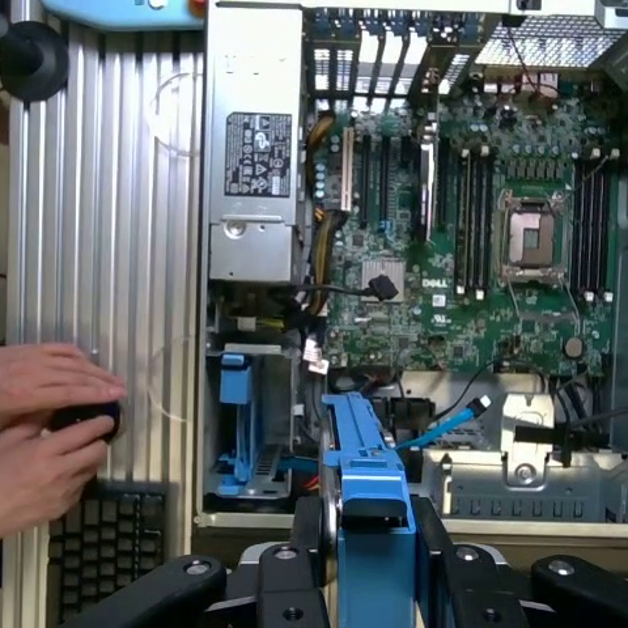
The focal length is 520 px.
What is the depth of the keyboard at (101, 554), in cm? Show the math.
True size ≈ 12.1 cm
Opposite edges: (49, 554), (164, 554)
Apparent size = 164 - 49 = 115 px
Depth = focal length × true size / apparent size = 520 × 12.1 / 115 = 54.7 cm
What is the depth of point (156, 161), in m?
0.57
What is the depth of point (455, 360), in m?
0.55
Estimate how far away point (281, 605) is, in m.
0.09
